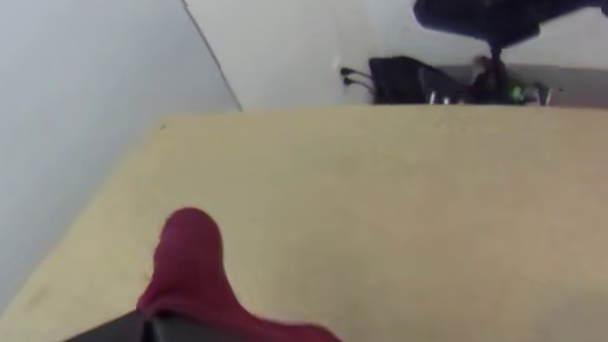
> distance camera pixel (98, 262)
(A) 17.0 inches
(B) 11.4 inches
A
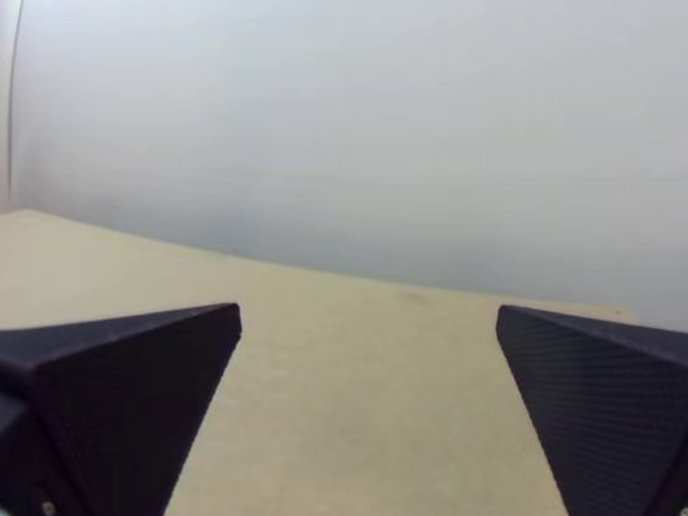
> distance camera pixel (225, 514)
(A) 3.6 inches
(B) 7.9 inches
B
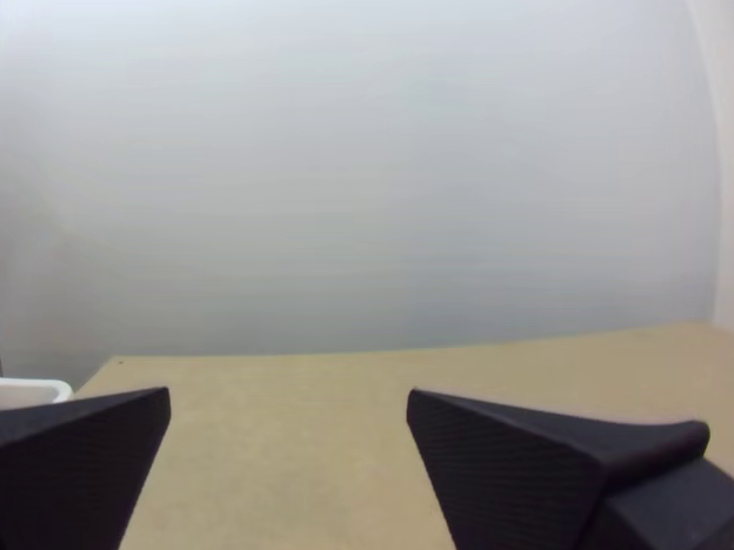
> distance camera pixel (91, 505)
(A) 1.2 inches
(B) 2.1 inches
B
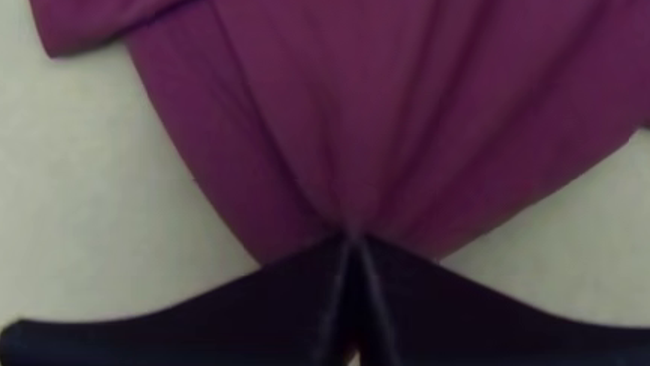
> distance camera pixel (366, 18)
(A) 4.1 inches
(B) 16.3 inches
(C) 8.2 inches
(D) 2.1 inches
C
